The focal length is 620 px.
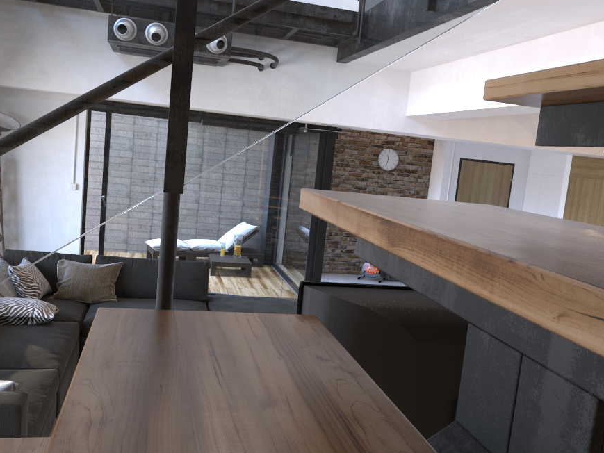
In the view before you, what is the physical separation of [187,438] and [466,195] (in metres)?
10.1

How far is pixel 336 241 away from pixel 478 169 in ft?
8.60

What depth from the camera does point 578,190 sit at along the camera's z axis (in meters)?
8.23

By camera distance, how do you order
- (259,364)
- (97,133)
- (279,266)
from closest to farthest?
(259,364)
(97,133)
(279,266)

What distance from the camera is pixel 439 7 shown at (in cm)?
95

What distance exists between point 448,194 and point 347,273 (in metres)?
2.12

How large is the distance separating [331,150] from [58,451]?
21.2ft

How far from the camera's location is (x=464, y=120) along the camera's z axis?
6.59 metres

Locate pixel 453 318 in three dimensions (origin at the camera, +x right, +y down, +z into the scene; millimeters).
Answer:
(235, 143, 949)

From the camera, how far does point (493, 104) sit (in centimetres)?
473

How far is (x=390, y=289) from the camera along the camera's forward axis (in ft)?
3.26

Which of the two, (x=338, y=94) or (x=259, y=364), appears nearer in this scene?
(x=259, y=364)

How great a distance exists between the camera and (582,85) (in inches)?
27.7

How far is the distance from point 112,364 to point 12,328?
3933 millimetres

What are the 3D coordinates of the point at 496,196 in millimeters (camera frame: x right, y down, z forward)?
(3256, -494, 10250)

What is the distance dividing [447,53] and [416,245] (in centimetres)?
498

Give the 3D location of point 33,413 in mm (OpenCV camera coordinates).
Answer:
(-1294, 902, 2981)

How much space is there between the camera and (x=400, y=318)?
93cm

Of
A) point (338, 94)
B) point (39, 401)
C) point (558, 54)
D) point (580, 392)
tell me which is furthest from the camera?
point (558, 54)

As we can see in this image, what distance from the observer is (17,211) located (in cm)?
86

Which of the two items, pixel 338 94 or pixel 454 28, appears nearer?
pixel 338 94

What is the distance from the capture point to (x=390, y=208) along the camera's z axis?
65cm
